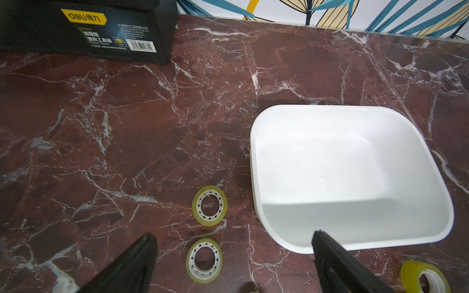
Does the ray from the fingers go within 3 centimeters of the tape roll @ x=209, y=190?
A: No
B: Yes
A
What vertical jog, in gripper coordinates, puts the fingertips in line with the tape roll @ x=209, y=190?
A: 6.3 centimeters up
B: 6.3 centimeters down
B
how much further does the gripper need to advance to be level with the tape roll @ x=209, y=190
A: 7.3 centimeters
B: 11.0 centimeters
B
